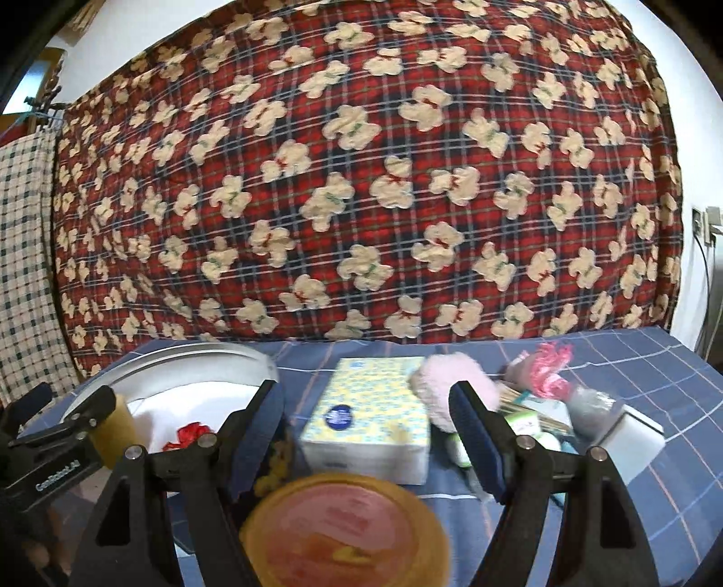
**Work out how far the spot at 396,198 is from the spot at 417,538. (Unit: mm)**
It comes to 372 mm.

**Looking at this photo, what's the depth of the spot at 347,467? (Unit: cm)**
Around 18.7 cm.

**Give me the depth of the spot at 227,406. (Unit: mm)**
Maybe 284 mm.

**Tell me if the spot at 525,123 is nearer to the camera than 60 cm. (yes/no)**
yes

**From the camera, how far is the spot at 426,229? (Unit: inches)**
About 14.8 in from the camera.

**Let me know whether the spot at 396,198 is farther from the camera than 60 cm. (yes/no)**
no

